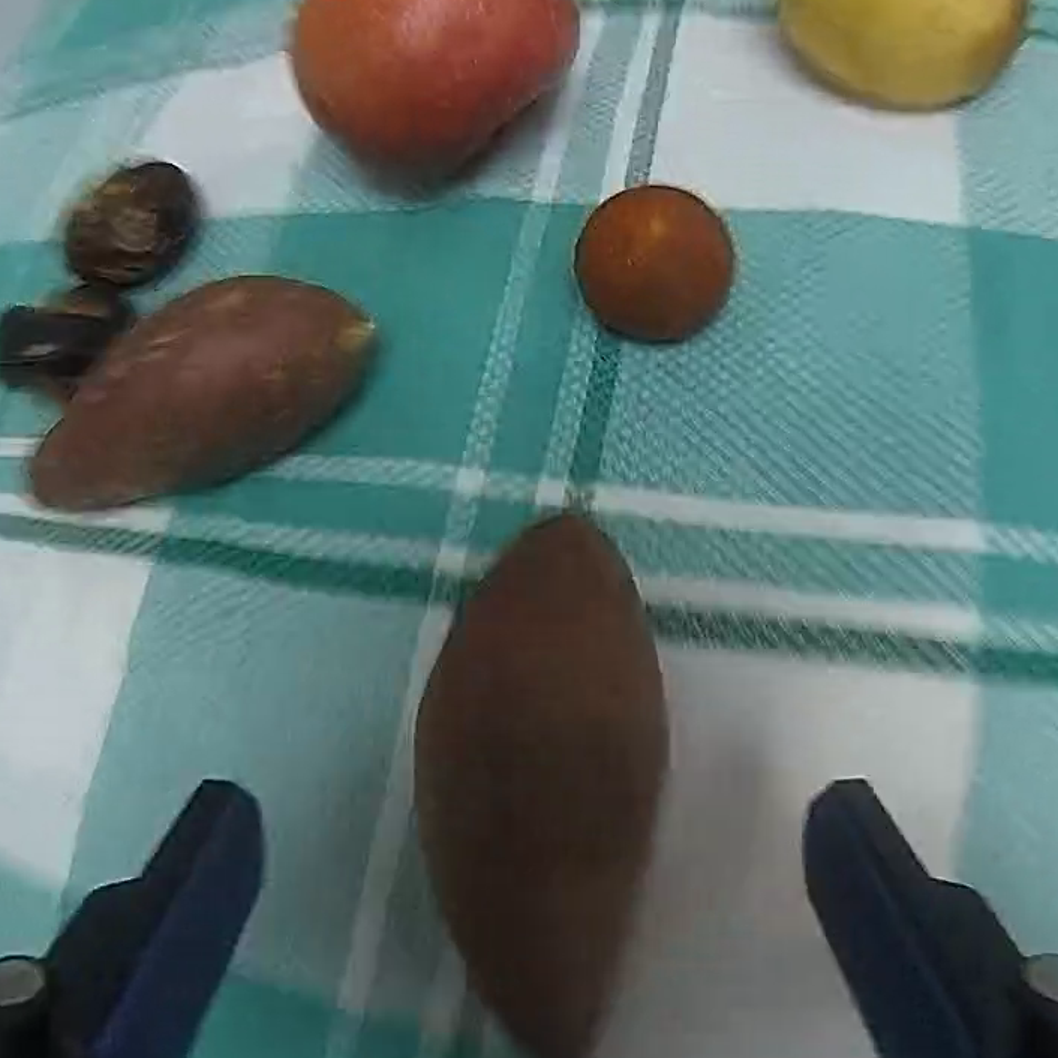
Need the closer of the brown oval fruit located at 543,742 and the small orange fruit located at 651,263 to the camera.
brown oval fruit

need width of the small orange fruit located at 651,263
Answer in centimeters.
3.1

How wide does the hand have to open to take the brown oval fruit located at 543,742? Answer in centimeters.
3.6

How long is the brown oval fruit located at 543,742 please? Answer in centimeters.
7.7

